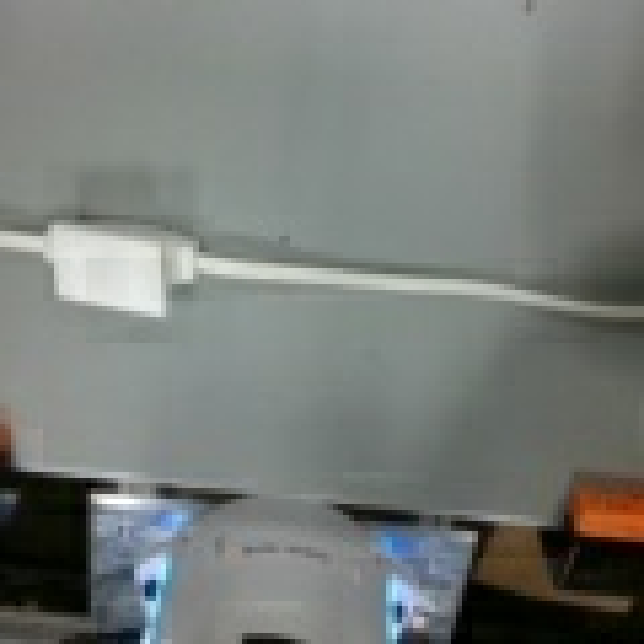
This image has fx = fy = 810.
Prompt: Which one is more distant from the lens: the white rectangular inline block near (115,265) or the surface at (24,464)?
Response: the surface at (24,464)

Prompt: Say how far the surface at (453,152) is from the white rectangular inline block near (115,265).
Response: 5.3 inches

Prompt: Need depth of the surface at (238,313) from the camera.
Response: 13.5 inches

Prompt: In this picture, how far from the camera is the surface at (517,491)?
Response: 15.0 inches

